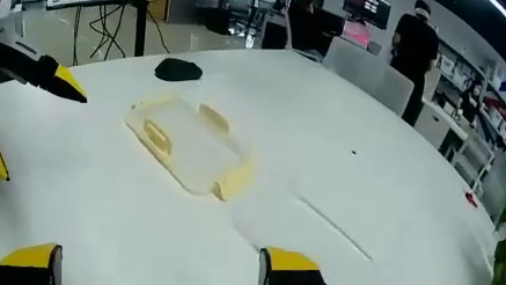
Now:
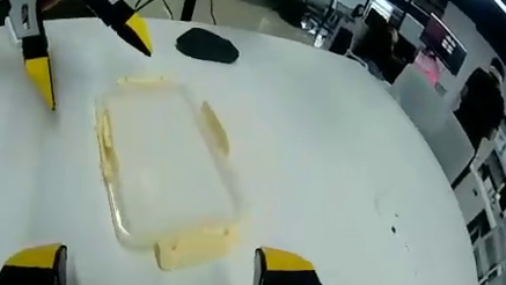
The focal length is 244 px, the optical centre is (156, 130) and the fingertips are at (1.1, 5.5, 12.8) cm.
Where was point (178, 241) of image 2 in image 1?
[226, 179]
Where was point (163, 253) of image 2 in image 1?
[222, 188]
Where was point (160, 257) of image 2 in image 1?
[221, 192]
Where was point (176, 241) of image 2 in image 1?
[225, 179]
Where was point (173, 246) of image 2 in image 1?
[224, 183]
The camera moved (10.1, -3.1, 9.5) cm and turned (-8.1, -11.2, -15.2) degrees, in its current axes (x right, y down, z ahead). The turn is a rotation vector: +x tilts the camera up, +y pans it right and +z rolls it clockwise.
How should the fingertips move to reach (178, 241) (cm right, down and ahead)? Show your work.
In image 1: (226, 179)
Lens distortion: small
Without the rotation = (226, 179) rotated by (8.1, 11.2, 15.2) degrees = (266, 170)
Parallax in x = 266 - 178 = 88 px
Pixels from centre = 266 - 156 = 110 px
Depth = (focal length * move right - pixels from centre * move ahead) / parallax = (244 * 10.1 - 110 * 9.5) / 88 = (2464.4 - 1045) / 88 = 1419.4 / 88 = 16.1 cm
Right of the camera ~ 1.6 cm
Down from the camera ~ 8.0 cm
From the fingertips = (right, down, depth) - fingertips = (1.6, 8.0, 16.1) - (1.1, 5.5, 12.8) = (0.5, 2.5, 3.3) cm
Is that point where the fingertips would close? no
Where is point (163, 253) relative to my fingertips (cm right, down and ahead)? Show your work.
In image 1: (222, 188)
Lens distortion: large, but it mostly cancels out here
Without the rotation = (222, 188) rotated by (8.1, 11.2, 15.2) degrees = (259, 178)
Parallax in x = 259 - 163 = 96 px
Pixels from centre = 259 - 156 = 103 px
Depth = (focal length * move right - pixels from centre * move ahead) / parallax = (244 * 10.1 - 103 * 9.5) / 96 = (2464.4 - 978.5) / 96 = 1485.9 / 96 = 15.5 cm
Right of the camera ~ 0.5 cm
Down from the camera ~ 8.6 cm
From the fingertips = (right, down, depth) - fingertips = (0.5, 8.6, 15.5) - (1.1, 5.5, 12.8) = (-0.6, 3.1, 2.7) cm
Is that point where the fingertips would close? no
